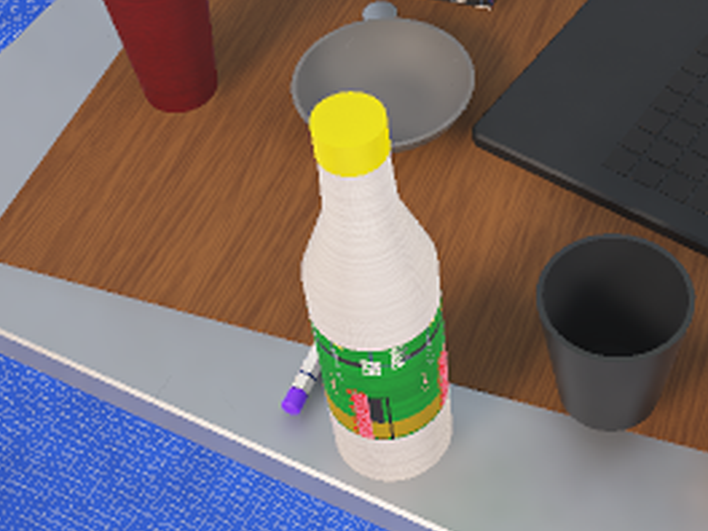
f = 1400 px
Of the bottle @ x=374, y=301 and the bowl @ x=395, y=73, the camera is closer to the bottle.
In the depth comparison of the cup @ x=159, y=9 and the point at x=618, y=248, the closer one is the point at x=618, y=248.
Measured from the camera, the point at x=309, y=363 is 29 in away.
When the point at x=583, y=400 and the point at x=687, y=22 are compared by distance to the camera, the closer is the point at x=583, y=400.
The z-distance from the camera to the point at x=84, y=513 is 70 in.
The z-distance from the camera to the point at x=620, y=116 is 33 in.
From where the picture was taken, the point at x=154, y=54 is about 33 in away.
